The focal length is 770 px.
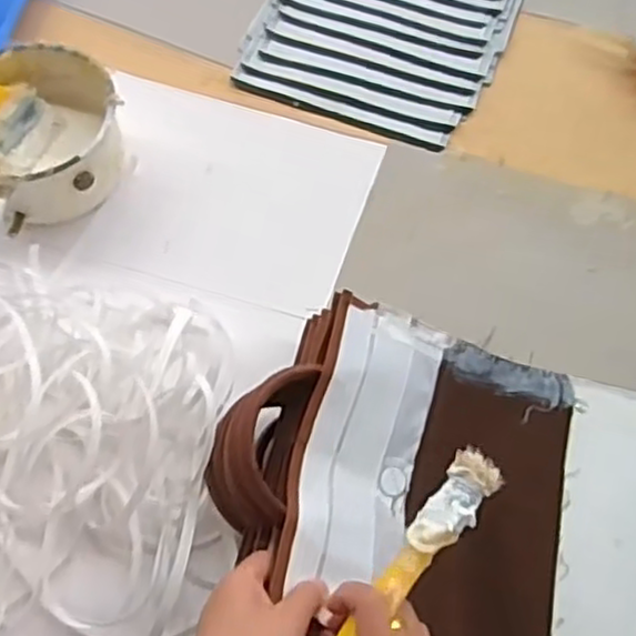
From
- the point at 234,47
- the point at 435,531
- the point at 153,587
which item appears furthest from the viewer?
the point at 234,47

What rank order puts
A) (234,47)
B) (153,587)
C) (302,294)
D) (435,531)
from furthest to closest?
1. (234,47)
2. (302,294)
3. (153,587)
4. (435,531)

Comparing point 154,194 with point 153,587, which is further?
point 154,194

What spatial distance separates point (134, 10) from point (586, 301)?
0.567 m

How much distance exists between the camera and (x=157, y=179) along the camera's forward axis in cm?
72.9

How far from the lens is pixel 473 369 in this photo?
0.630 metres

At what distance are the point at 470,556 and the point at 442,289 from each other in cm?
23.4

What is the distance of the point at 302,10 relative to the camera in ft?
2.705

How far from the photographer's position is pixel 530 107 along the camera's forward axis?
30.73 inches

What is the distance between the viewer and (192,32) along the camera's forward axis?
0.813 metres

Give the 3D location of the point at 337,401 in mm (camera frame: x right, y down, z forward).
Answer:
(15, 59, 561)

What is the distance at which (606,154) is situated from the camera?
29.86 inches

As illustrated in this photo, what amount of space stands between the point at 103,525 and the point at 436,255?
0.363 m

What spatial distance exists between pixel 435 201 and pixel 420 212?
20 millimetres

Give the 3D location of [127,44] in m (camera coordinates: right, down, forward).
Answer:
(-0.203, -0.290, 0.793)

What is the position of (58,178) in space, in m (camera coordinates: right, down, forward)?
(-0.225, -0.122, 0.662)

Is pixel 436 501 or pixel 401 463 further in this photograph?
pixel 401 463

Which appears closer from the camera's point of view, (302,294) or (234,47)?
(302,294)

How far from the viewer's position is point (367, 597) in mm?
444

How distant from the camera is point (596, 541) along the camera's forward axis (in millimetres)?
585

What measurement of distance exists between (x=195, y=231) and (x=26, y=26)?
30.6 centimetres

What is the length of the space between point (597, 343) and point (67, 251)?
1.599 feet

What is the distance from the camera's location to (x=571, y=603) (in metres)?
0.564
